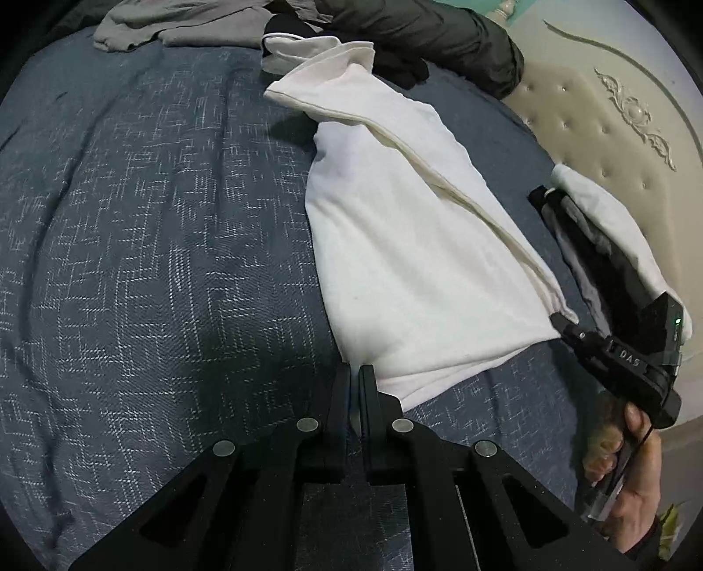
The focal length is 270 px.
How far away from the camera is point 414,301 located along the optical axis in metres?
0.145

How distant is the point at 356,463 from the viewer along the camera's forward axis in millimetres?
115

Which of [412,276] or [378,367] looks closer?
[378,367]

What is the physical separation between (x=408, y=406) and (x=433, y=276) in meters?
0.075

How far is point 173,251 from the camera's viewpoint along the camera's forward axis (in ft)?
0.360

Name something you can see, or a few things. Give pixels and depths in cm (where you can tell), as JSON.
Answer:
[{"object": "dark quilt", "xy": [440, 30]}, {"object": "white garment", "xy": [408, 245], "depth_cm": 15.2}, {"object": "blue-grey patterned bedspread", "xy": [154, 264], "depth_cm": 10.3}, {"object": "loose grey garment", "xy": [176, 25]}, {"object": "cream tufted headboard", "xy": [615, 113]}, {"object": "black garment", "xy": [399, 66]}]

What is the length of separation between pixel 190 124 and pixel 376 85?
0.493 feet

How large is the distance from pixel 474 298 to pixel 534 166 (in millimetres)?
559

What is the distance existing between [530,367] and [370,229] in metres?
0.177

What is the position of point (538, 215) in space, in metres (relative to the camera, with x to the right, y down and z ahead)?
(0.307, -0.145, 0.357)

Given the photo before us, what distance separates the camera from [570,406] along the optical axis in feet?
0.685

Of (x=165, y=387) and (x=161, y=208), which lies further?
(x=161, y=208)

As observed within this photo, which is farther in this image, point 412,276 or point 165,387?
point 412,276

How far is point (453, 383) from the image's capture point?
15.0cm

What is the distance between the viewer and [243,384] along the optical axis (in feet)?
0.356

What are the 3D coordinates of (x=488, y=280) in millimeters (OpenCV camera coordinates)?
(97, -16, 176)

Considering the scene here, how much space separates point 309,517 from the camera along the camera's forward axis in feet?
0.315

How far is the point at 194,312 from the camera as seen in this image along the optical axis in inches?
4.21
